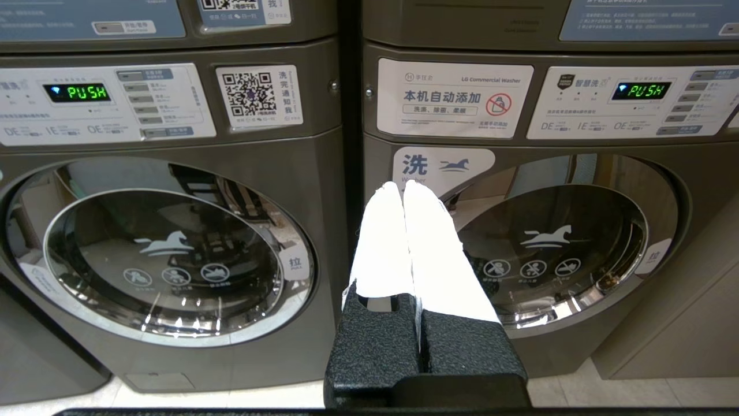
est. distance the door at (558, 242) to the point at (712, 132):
11.5 inches
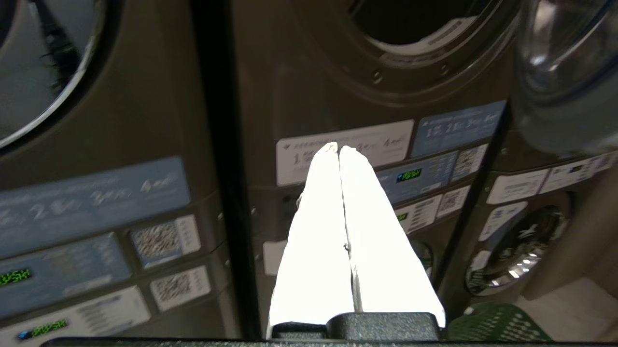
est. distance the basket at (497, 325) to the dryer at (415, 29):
56.8 inches
